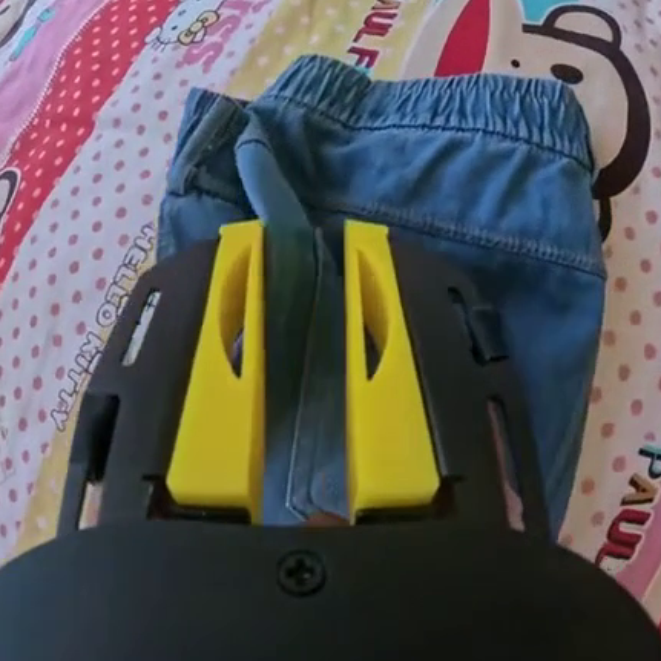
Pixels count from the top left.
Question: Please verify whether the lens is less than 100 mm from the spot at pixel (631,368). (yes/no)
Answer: No.

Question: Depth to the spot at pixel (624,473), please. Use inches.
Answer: Looks like 8 in.

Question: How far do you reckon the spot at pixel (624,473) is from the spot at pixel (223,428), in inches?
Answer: Estimated: 9 in.

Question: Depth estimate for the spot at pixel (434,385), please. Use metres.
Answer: That's 0.08 m.

